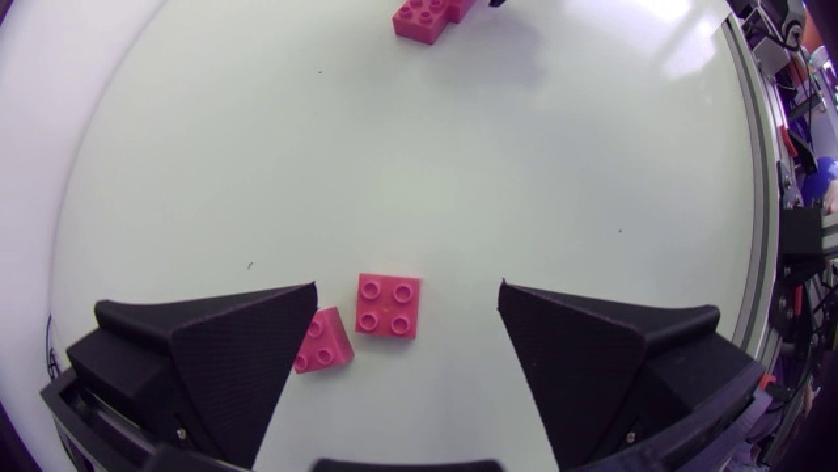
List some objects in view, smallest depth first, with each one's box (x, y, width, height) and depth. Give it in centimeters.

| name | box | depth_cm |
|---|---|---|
| pink toy brick | [355, 274, 65, 66] | 14.3 |
| pink toy brick | [293, 307, 61, 67] | 14.3 |
| pink toy brick | [393, 0, 56, 45] | 17.3 |

